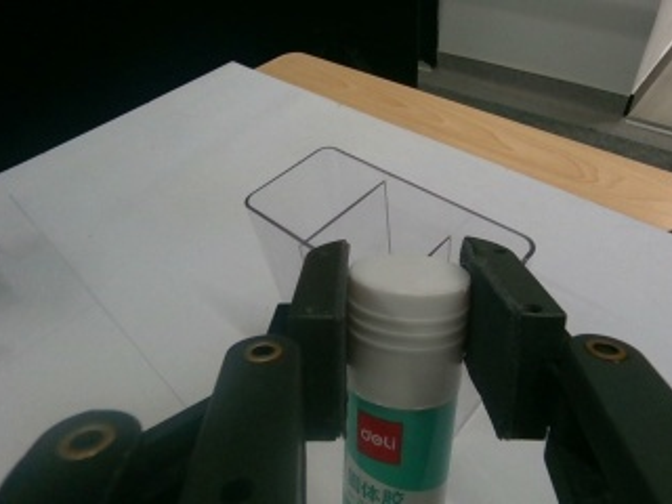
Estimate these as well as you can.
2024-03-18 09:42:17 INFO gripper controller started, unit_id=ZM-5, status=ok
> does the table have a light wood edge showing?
yes, along the back
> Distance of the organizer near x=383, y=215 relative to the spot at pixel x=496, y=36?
Roughly 1703mm in a straight line.
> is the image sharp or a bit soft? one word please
soft
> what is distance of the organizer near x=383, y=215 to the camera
About 241mm from the camera.
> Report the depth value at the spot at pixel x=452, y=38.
The depth is 1765mm.
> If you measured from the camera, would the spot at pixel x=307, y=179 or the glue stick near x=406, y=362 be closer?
I'd say the glue stick near x=406, y=362.
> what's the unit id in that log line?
ZM-5
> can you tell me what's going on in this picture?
a black gripper is holding a deli glue stick with a white cap in front of a clear divided container on a white-covered table.
